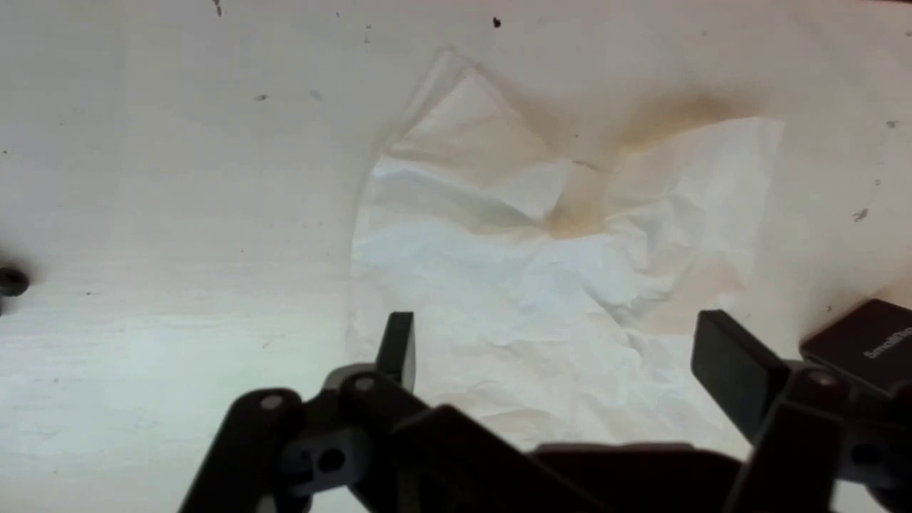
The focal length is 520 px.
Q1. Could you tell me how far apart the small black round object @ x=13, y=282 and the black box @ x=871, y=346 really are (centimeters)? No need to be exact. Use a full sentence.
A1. Taking depth into account, the small black round object @ x=13, y=282 and the black box @ x=871, y=346 are 41 centimeters apart.

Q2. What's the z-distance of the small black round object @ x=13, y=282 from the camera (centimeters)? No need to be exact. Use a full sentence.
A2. By my estimate, the small black round object @ x=13, y=282 is 22 centimeters from the camera.

